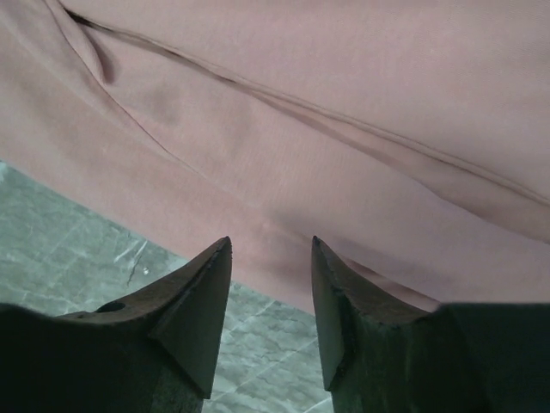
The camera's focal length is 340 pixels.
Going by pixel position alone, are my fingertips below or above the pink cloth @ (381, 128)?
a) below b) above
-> a
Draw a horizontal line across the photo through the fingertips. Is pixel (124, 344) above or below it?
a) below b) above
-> a
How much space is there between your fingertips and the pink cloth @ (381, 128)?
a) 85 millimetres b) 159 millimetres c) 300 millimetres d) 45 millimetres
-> a
